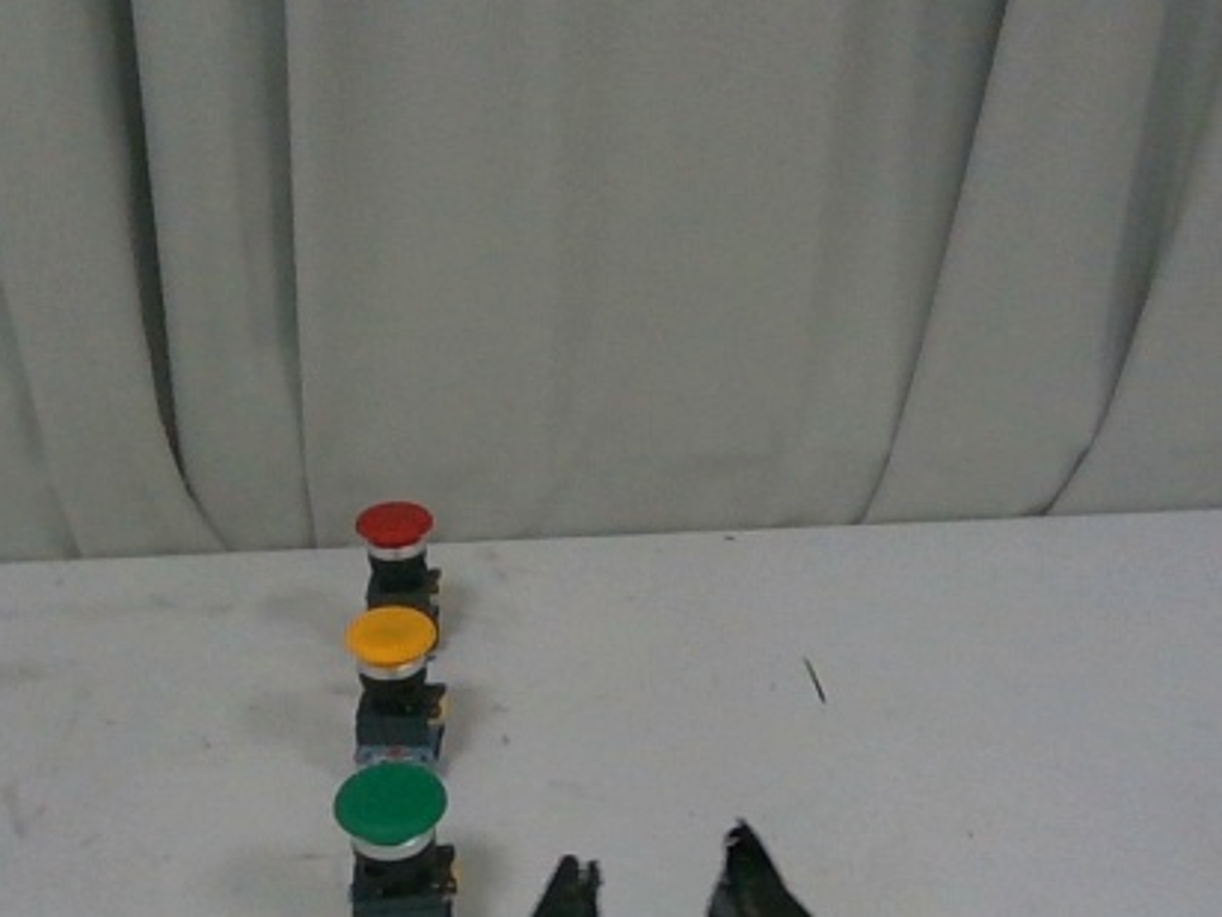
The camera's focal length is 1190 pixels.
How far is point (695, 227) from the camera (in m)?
0.599
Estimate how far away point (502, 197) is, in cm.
58.6
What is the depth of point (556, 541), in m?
0.714
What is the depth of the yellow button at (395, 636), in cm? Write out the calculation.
Actual size ≈ 3.6 cm
Edges: (348, 636), (434, 636)
Size in the image = 434 - 348 = 86 px
Depth = focal length · actual size / size in the image = 1190 · 3.6 / 86 = 49.8 cm
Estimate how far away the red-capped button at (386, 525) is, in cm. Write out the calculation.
Actual size ≈ 3.6 cm
Edges: (357, 525), (431, 525)
Size in the image = 431 - 357 = 74 px
Depth = focal length · actual size / size in the image = 1190 · 3.6 / 74 = 57.9 cm
